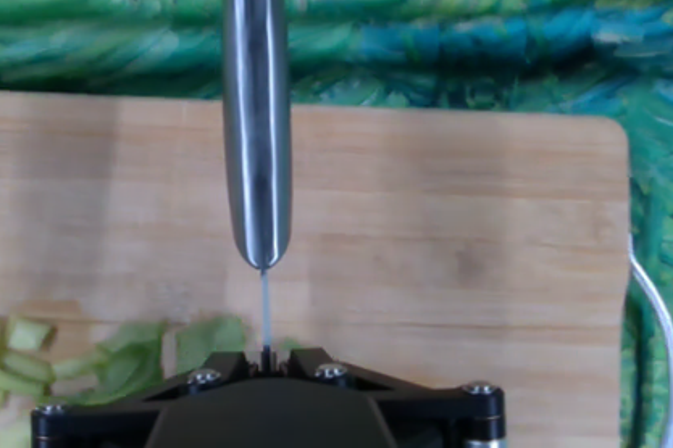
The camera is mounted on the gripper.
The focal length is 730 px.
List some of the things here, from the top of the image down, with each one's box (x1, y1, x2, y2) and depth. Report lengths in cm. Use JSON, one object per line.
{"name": "chopped green vegetable piece", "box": [176, 316, 247, 372], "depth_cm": 31.4}
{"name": "chopped green vegetable piece", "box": [8, 317, 53, 351], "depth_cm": 31.3}
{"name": "chopped green vegetable piece", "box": [98, 322, 166, 355], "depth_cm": 31.3}
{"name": "chopped green vegetable piece", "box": [52, 348, 105, 380], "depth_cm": 30.9}
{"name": "chopped green vegetable piece", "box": [2, 350, 55, 384], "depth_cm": 30.9}

